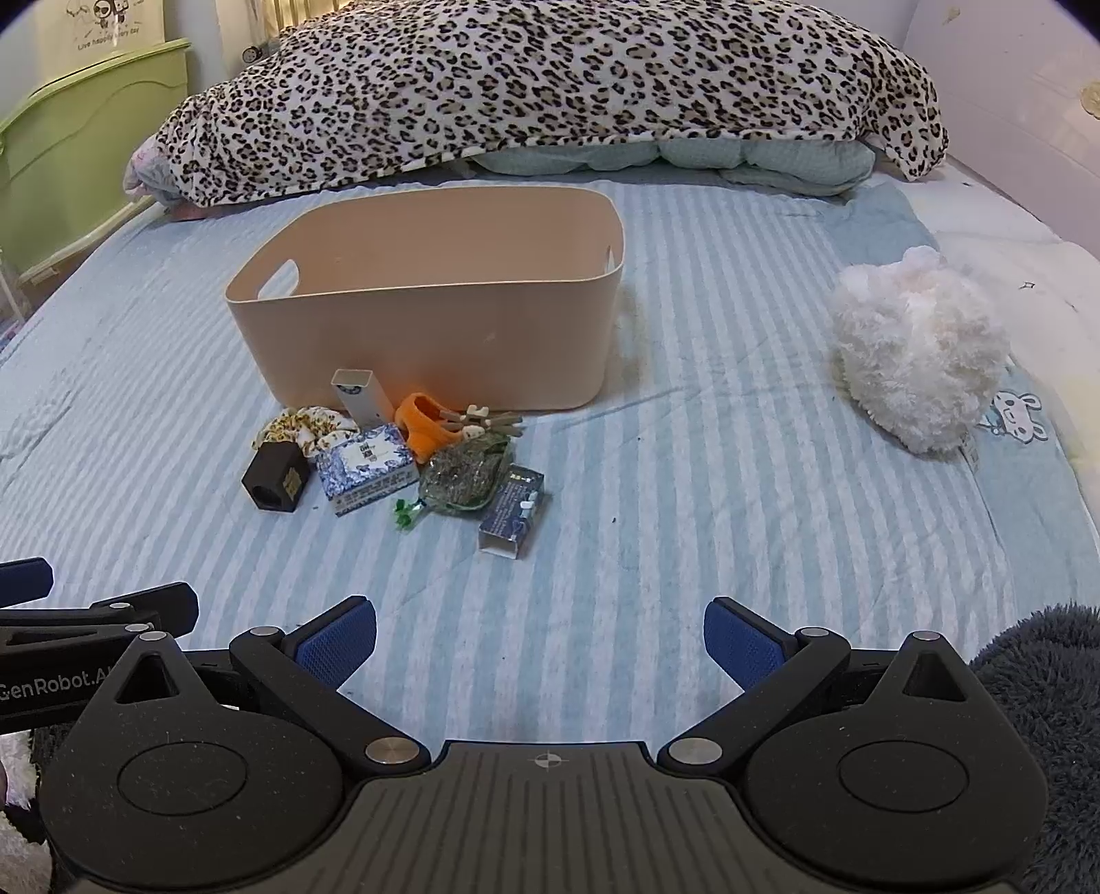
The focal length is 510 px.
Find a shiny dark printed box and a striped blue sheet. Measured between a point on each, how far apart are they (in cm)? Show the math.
Shiny dark printed box: at (506, 526), depth: about 28.9 cm
Striped blue sheet: at (723, 463), depth: about 34.2 cm
Difference in the image plane: about 15.0 cm
Depth difference = 34.2 - 28.9 = 5.3 cm
Distance = sqrt(difference in the image plane^2 + depth difference^2) = sqrt(15.0^2 + 5.3^2) = 15.9 cm
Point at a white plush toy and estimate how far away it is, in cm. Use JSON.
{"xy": [922, 340], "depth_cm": 29.9}
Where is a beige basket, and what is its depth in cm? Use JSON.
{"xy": [479, 296], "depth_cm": 29.3}
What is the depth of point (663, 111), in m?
0.61
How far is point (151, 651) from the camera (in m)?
0.07
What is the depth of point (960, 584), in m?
0.27
